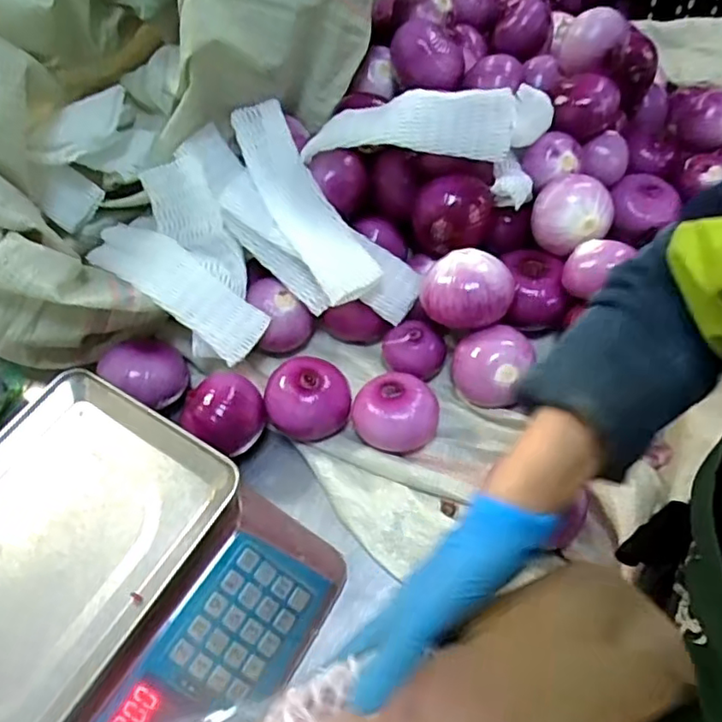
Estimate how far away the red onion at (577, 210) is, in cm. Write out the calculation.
Edge pixels: (531, 214), (613, 214)
Actual size: about 8.9 cm
Apparent size = 613 - 531 = 82 px
Focal length: about 600 px
Depth = focal length * actual size / apparent size = 600 * 8.9 / 82 = 65.1 cm
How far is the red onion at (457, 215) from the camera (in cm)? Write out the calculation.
Edge pixels: (441, 176), (441, 256)
Actual size: about 8.9 cm
Apparent size = 256 - 176 = 80 px
Depth = focal length * actual size / apparent size = 600 * 8.9 / 80 = 66.8 cm
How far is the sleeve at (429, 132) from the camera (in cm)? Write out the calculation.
Edge pixels: (304, 146), (531, 198)
Actual size: about 25.2 cm
Apparent size = sqrt((531 - 304)^2 + (198 - 146)^2) = 233 px
Depth = focal length * actual size / apparent size = 600 * 25.2 / 233 = 64.9 cm
